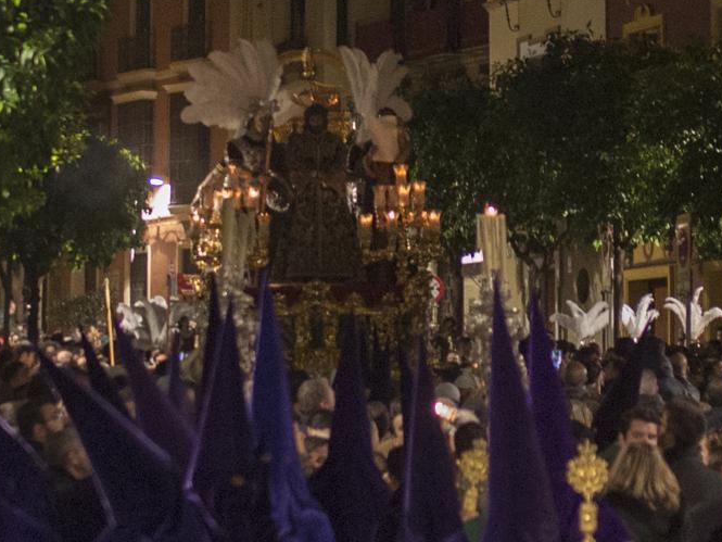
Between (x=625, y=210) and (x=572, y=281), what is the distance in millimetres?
10910

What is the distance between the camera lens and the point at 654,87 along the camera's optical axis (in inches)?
1007

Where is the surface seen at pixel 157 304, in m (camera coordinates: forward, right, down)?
(29.87, -3.00, 0.50)

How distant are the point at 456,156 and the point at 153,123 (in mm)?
20188

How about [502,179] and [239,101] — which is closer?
[239,101]

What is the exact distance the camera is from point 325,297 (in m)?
19.3

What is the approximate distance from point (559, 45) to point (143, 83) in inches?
896

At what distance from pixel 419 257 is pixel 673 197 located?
5.94 metres

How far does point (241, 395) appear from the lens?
249 inches

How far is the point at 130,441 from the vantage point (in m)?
5.81

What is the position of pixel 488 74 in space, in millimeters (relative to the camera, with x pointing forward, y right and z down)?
(39872, 2510, -3881)

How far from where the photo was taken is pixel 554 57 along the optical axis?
98.7ft

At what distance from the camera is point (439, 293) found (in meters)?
28.0

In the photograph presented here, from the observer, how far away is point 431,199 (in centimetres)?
3311

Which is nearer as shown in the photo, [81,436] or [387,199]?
[81,436]

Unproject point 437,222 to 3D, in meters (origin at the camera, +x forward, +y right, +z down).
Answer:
(20.15, 0.76, -0.49)

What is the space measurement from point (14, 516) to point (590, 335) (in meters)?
19.1

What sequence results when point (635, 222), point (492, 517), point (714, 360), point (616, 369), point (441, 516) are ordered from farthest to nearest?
point (635, 222) > point (714, 360) > point (616, 369) > point (441, 516) > point (492, 517)

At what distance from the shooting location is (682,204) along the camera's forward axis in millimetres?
24831

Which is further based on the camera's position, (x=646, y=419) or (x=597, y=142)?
(x=597, y=142)

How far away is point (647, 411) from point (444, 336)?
17007 mm

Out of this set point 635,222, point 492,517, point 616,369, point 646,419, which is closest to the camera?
point 492,517

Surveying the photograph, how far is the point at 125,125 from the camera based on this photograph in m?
52.0
